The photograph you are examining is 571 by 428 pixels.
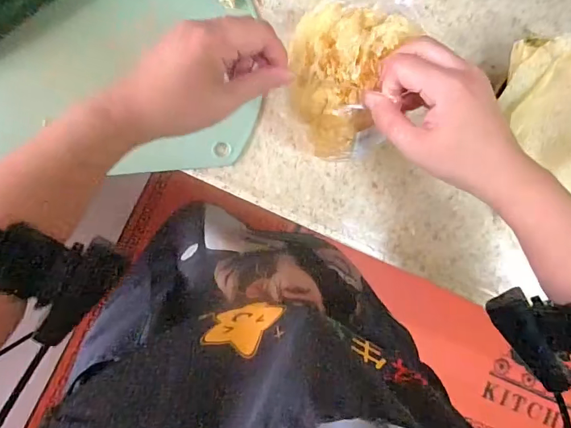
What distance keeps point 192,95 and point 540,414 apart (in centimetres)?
150.5

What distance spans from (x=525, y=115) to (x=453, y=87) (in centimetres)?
19.7

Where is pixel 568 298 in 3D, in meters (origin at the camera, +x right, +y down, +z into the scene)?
(0.188, 0.055, 0.281)

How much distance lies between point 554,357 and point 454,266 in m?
0.185

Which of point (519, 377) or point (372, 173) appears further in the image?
point (519, 377)

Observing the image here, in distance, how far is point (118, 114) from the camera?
0.874 feet

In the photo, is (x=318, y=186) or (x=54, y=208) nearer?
(x=54, y=208)

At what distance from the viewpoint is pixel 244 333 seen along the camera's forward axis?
0.796 feet

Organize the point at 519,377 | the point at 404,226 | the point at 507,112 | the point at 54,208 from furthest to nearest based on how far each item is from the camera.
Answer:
the point at 519,377, the point at 404,226, the point at 507,112, the point at 54,208

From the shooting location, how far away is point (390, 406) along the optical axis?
0.230 metres

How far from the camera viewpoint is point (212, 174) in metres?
0.463

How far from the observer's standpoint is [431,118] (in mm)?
286

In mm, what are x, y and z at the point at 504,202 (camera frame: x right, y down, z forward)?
(153, -9, 292)

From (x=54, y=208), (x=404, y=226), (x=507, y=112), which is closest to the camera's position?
(x=54, y=208)

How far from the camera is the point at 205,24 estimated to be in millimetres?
270

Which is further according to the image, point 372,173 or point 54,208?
point 372,173

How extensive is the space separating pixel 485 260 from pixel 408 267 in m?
0.088

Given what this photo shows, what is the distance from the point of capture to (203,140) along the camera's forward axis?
454 mm

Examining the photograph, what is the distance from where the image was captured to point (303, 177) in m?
0.466

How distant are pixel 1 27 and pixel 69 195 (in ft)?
0.874

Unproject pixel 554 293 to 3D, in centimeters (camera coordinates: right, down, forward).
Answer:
(18.3, 5.3, 28.9)

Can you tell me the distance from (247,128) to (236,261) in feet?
0.458

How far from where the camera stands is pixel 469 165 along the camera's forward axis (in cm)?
29.3
